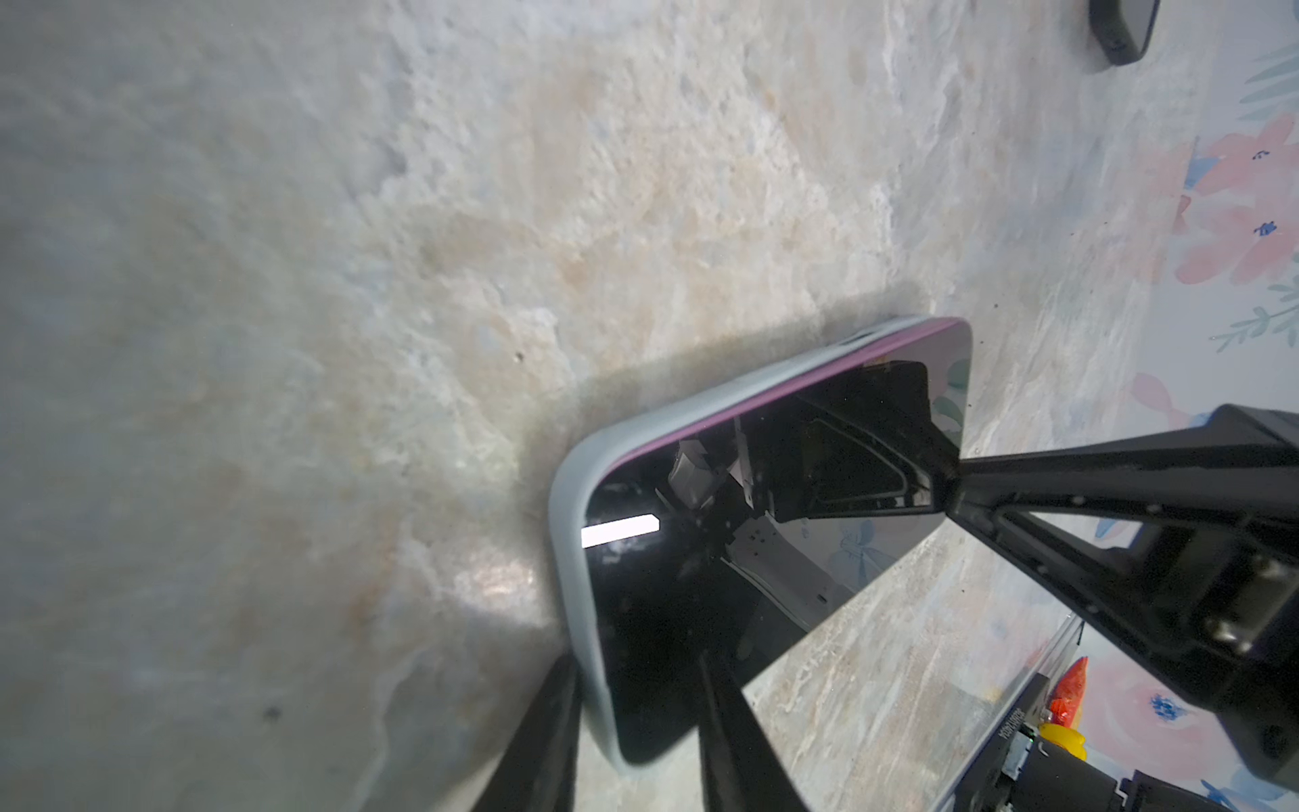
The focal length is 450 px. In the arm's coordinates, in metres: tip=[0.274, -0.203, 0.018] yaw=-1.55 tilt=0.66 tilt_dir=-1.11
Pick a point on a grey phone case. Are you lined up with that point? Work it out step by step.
Grey phone case: pixel (572, 562)
Going straight down, the gripper lands at: (634, 679)
Error right in the image ≈ -0.012 m
Error up in the image ≈ 0.027 m
Image right, in the arm's axes = (cos(yaw), sin(yaw)) = (cos(-1.55), sin(-1.55)) = (0.021, -1.000)
Image up, in the arm's axes = (-sin(yaw), cos(yaw)) = (1.000, 0.021)
Move = error right × image right + error up × image up = -0.012 × (0.021, -1.000) + 0.027 × (1.000, 0.021) = (0.027, 0.013) m
Target = tip + move = (0.274, -0.203) + (0.027, 0.013) = (0.301, -0.190) m
Length of the move = √(0.027² + 0.013²) = 0.030 m
Lined up (within 0.02 m)? 0.030 ≥ 0.02, so no
